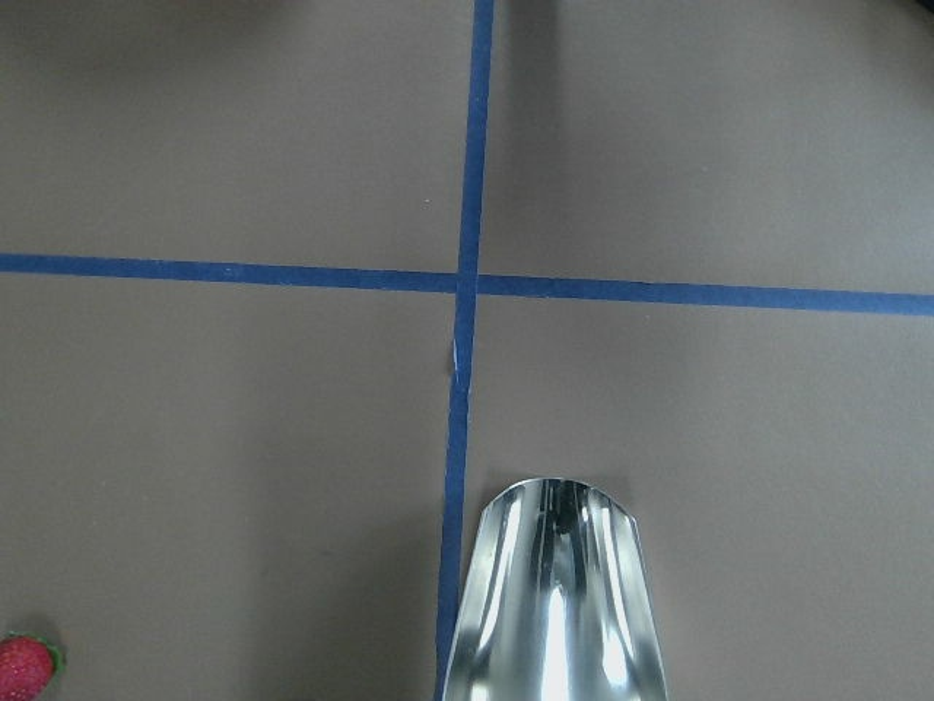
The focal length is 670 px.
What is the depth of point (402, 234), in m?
0.34
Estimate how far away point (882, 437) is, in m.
0.32
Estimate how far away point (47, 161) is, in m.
0.36
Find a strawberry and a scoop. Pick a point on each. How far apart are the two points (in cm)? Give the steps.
Strawberry: at (31, 660), depth ≈ 32.5 cm
Scoop: at (543, 525), depth ≈ 31.9 cm
Difference in the image plane ≈ 25.6 cm
Depth difference = 32.5 - 31.9 = 0.6 cm
Total distance = sqrt(difference in the image plane^2 + depth difference^2) = sqrt(25.6^2 + 0.6^2) = 25.6 cm
